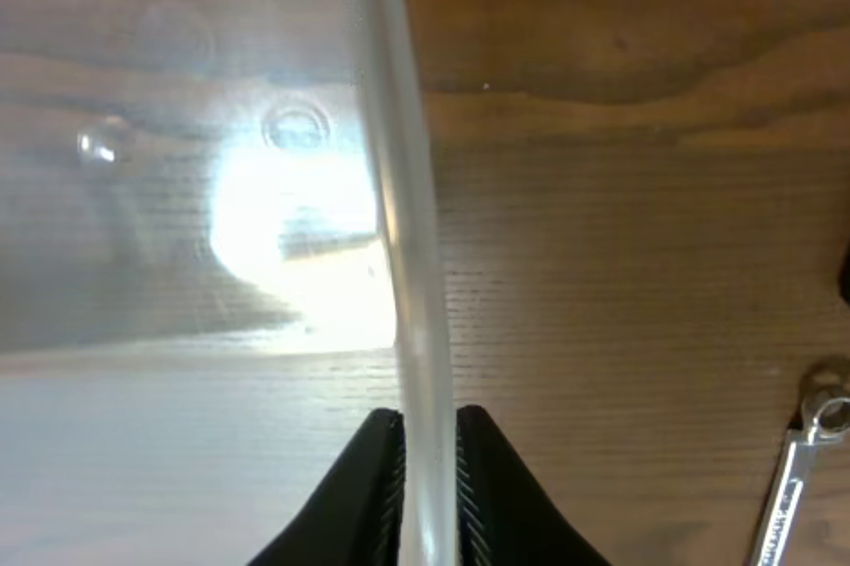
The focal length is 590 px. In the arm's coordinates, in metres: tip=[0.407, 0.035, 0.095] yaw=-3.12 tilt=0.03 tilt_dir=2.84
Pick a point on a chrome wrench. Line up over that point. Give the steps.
Chrome wrench: pixel (831, 411)
Where the gripper would land: (409, 205)
Error right in the image ≈ 0.162 m
Error up in the image ≈ -0.083 m
Image right, in the arm's axes = (cos(yaw), sin(yaw)) = (cos(-3.12), sin(-3.12)) = (-1.000, -0.022)
Image up, in the arm's axes = (-sin(yaw), cos(yaw)) = (0.022, -1.000)
Move = error right × image right + error up × image up = 0.162 × (-1.000, -0.022) + (-0.083) × (0.022, -1.000) = (-0.164, 0.079) m
Target = tip + move = (0.407, 0.035) + (-0.164, 0.079) = (0.243, 0.114) m
Length of the move = √((-0.164)² + 0.079²) = 0.182 m
Lined up before moving (within 0.02 m)? 0.182 ≥ 0.02, so no
